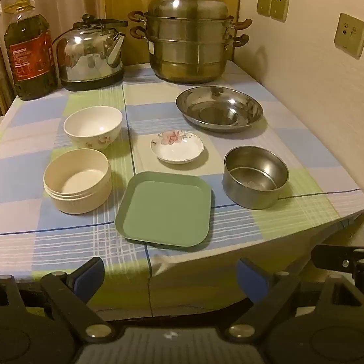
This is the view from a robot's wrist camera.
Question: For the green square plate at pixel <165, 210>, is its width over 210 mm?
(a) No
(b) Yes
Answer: a

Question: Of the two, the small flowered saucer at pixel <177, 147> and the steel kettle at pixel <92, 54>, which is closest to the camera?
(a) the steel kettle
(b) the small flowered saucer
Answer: b

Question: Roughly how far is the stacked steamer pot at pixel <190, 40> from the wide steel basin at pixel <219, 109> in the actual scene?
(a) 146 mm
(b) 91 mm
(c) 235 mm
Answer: c

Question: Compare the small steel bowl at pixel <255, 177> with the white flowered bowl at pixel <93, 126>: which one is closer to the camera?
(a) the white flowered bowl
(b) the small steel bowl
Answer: b

